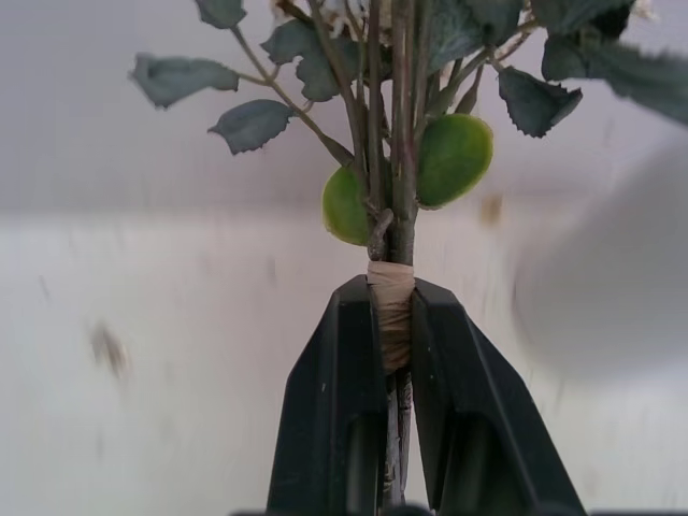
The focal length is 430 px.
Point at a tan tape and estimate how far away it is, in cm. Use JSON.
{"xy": [392, 313], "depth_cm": 8.9}
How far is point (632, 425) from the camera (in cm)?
19.9
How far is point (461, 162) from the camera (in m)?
0.10
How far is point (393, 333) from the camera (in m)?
0.09
